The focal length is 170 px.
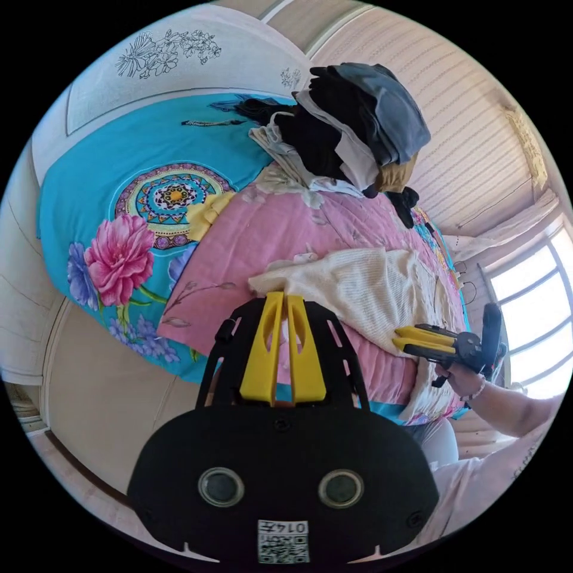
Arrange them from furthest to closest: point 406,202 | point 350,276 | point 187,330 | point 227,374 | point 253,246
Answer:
point 406,202 > point 350,276 > point 253,246 > point 187,330 > point 227,374

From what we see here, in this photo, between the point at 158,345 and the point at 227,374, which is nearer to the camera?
the point at 227,374

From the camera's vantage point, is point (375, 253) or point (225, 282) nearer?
point (225, 282)

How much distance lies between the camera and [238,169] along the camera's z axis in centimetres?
32.8

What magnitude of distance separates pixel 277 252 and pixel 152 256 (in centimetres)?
19.5

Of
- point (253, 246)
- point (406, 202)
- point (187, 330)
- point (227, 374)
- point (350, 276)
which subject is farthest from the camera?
point (406, 202)

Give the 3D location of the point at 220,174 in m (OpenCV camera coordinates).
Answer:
(-0.150, -0.258, 0.296)

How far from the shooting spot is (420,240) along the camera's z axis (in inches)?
32.40

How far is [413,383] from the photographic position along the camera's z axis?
0.361m

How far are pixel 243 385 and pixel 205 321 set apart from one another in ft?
0.541

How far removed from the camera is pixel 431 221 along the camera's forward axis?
1608mm

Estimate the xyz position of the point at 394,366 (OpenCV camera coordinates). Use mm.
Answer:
(257, 178, 338)

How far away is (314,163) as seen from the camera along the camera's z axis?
12.55 inches

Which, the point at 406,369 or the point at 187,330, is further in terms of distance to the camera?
the point at 406,369

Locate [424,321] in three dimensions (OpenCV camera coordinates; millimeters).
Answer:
(416, 88, 413)

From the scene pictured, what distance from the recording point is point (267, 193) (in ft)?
1.033

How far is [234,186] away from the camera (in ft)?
0.997

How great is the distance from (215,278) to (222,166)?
289 millimetres

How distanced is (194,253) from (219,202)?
0.393 feet

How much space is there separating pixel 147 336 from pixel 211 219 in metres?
0.215

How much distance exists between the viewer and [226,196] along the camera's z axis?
281 mm

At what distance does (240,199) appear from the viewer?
28.4 centimetres

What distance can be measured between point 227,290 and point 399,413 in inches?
21.01
